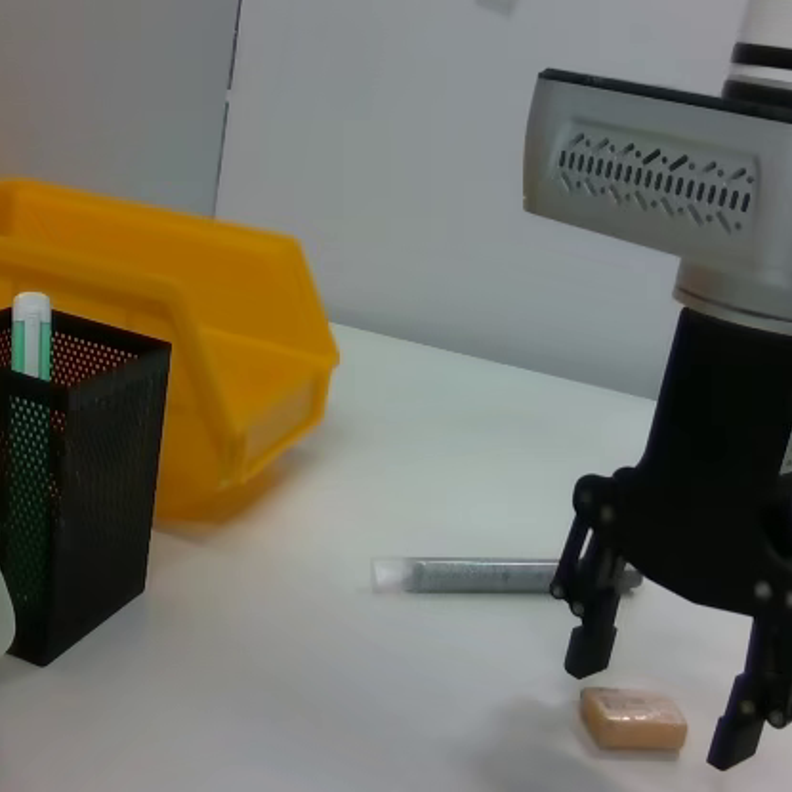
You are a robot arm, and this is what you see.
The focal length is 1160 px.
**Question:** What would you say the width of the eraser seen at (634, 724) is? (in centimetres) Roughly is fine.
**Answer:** 2

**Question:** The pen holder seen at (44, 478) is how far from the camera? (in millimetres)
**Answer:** 402

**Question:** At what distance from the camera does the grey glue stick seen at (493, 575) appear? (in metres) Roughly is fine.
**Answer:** 0.52

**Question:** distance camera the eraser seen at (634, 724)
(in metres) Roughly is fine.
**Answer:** 0.42

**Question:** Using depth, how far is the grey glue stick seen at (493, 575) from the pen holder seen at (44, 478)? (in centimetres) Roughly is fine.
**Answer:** 22

